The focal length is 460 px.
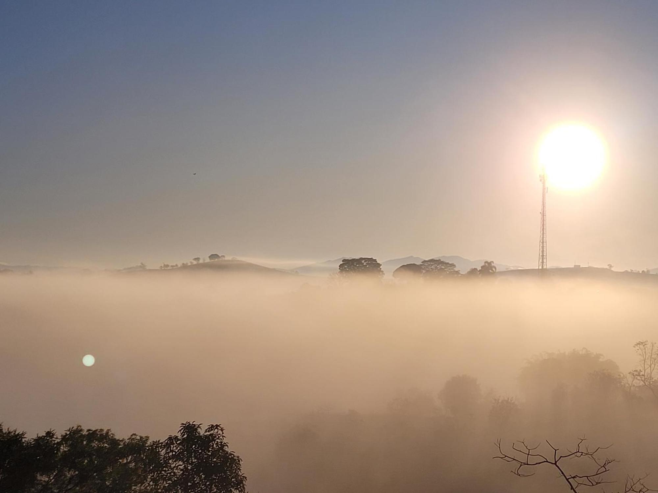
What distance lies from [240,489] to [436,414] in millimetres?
50609

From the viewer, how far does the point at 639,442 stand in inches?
2218

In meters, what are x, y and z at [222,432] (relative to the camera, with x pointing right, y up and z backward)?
(-6.33, -11.06, -27.64)

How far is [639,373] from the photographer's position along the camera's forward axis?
68.4 m

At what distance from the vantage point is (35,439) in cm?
2281

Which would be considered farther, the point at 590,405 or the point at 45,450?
the point at 590,405

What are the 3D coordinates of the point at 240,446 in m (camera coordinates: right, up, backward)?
(-13.70, -30.83, -71.56)

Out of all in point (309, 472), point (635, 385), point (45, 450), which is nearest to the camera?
point (45, 450)

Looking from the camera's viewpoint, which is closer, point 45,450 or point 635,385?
point 45,450

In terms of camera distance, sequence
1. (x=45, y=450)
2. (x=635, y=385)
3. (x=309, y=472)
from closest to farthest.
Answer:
(x=45, y=450) → (x=309, y=472) → (x=635, y=385)

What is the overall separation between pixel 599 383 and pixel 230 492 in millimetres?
61809

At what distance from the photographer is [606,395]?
216 feet

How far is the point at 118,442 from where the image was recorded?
24.5 meters

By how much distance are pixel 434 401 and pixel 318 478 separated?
1050 inches

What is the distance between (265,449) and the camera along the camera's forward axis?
6912 centimetres

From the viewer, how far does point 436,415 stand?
68875 mm

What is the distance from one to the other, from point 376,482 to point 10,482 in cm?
4302

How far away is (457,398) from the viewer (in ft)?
229

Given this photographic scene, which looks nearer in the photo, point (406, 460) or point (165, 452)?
point (165, 452)

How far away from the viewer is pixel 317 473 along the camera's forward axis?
58.0 m

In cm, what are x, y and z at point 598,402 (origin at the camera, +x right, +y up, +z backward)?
(3772, -2186, -6494)

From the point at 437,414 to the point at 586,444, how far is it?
19.8 meters

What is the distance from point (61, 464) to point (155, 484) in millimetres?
4665
